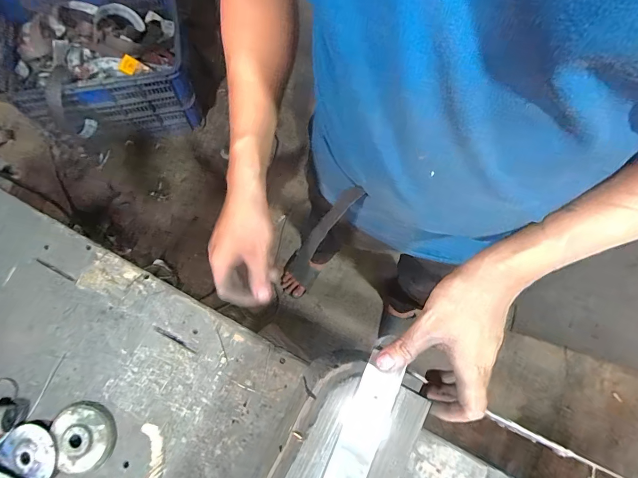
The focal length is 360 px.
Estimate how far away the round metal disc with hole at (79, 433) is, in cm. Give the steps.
Endpoints: (83, 401), (83, 473)
Physical size: about 9.2 cm
Size in the image = 473 - 401 = 72 px
Distance from the camera = focal length * physical size / size in the image = 360 * 9.2 / 72 = 46.0 cm
